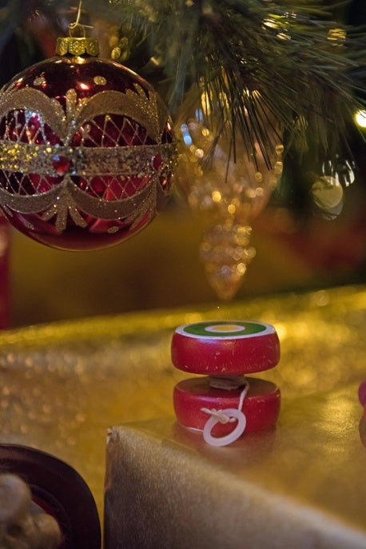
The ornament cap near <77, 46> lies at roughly 22.8 in from the camera.
